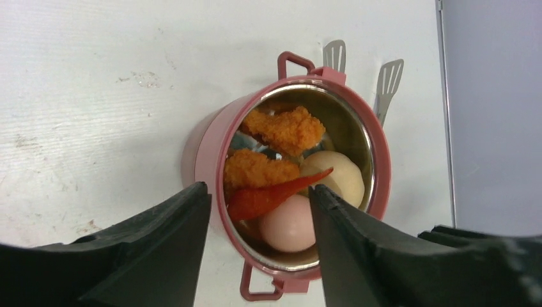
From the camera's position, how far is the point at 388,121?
1.485 feet

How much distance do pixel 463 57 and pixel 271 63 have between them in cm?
42.2

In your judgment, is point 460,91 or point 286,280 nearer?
point 286,280

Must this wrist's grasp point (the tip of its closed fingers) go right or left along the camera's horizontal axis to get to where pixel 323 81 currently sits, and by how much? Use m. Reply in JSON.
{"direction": "right", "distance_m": 0.044}

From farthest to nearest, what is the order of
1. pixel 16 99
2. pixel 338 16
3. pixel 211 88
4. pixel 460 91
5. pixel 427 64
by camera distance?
pixel 460 91 → pixel 427 64 → pixel 338 16 → pixel 211 88 → pixel 16 99

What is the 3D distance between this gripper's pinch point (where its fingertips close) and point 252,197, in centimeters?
4.1

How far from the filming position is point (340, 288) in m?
0.086

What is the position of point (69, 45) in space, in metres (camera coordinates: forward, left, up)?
(0.260, 0.190, 0.106)

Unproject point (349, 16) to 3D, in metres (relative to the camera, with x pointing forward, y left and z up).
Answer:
(0.410, -0.119, 0.209)

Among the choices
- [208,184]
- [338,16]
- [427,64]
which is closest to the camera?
[208,184]

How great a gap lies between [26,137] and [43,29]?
100mm

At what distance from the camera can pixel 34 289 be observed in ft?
0.142

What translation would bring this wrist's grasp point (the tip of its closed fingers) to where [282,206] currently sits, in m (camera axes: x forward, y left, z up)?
(0.062, -0.015, -0.021)

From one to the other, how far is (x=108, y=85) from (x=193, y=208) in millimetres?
227

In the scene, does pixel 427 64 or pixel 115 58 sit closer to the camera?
pixel 115 58

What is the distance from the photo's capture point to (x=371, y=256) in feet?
0.199

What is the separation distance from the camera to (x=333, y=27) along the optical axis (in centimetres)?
39.8

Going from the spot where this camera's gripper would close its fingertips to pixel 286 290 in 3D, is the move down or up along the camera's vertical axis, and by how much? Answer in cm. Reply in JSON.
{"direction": "down", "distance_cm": 7.4}

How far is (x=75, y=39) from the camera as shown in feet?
0.860

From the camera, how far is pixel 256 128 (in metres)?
0.216

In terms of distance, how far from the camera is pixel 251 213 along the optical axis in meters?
0.192

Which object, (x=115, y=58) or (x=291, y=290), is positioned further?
(x=115, y=58)

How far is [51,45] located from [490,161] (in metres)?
0.692

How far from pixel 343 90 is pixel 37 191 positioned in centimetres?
28.5

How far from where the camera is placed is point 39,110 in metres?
0.251

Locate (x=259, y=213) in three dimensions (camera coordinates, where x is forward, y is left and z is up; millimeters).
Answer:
(197, 7, -40)

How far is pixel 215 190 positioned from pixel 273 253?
0.243 ft
